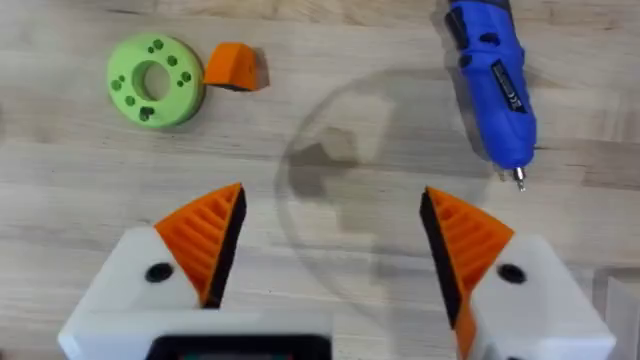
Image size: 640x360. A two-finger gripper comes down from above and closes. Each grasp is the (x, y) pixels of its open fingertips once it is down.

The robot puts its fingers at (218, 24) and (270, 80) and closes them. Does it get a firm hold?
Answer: No

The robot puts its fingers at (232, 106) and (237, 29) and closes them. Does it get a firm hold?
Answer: Yes

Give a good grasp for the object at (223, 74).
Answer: [[192, 67], [265, 65]]

